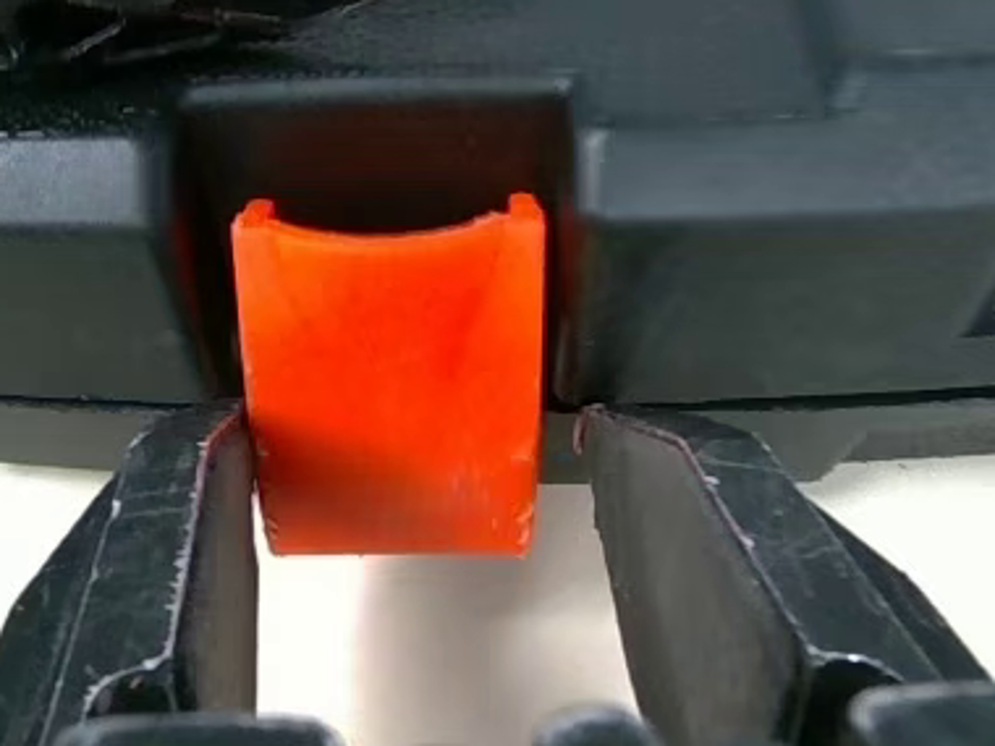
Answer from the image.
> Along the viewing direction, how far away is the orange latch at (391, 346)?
9.7 centimeters.
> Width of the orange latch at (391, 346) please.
2.8 centimeters.
